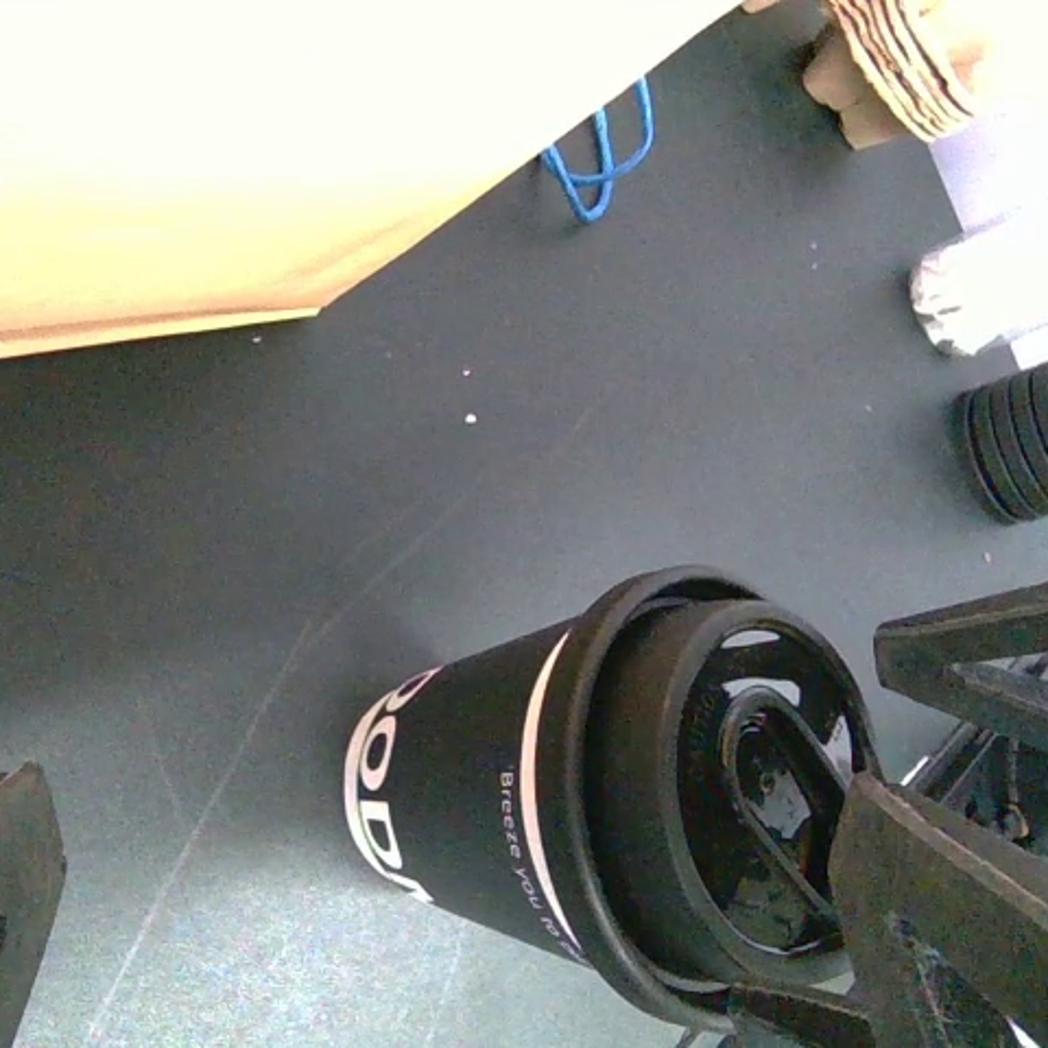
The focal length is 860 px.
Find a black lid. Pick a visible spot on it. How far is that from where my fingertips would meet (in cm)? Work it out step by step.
Where the fingertips would meet: pixel (449, 825), depth ≈ 9.6 cm
Black lid: pixel (730, 725), depth ≈ 15.6 cm
Forward = object depth − fingertip depth = 15.6 − 9.6 = 6.0 cm
Right of the fingertips ≈ 5.2 cm
Down from the fingertips ≈ 0.3 cm
Total distance = √(forward² + right² + down²) = √(6.0² + 5.2² + 0.3²) = 7.9 cm
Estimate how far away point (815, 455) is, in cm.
42.2
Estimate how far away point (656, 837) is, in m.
0.14
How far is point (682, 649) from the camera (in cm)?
15.4
